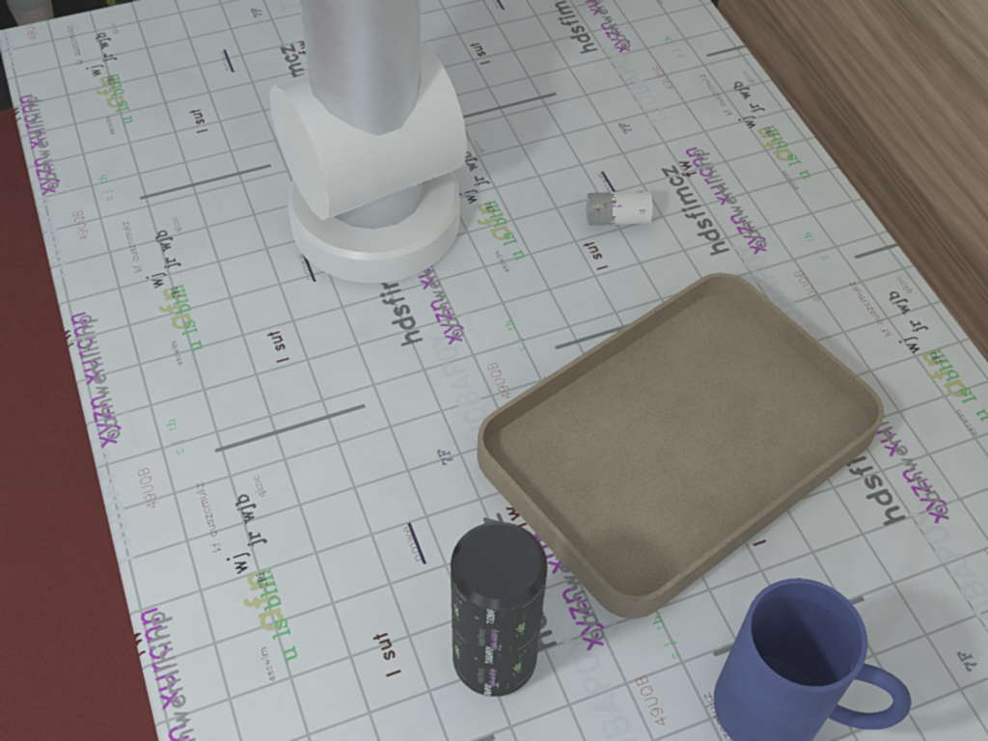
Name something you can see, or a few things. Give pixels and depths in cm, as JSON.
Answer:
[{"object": "battery", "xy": [618, 207], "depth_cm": 96.6}, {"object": "tray", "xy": [676, 441], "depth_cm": 86.2}]

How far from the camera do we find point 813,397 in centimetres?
88.6

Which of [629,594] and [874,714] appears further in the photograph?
[629,594]

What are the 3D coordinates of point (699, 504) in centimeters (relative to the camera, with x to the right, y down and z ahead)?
(14.1, 9.1, 83.2)

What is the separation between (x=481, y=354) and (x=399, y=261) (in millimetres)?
96

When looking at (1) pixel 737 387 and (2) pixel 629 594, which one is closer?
(2) pixel 629 594

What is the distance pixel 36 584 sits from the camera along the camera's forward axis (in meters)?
1.483

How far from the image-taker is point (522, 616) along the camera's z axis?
2.170ft

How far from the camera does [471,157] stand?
1.028 metres

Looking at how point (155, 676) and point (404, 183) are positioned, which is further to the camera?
point (404, 183)

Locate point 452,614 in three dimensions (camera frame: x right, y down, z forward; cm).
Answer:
(-2.3, 13.9, 69.5)

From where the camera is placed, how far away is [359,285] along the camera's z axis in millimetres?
944

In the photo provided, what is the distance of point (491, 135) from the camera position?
1044 mm

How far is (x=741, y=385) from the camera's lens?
89.1 cm

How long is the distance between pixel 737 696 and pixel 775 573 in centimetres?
12.6

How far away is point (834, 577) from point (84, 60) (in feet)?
2.550

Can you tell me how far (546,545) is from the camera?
2.674 ft

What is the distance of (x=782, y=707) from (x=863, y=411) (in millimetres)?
281
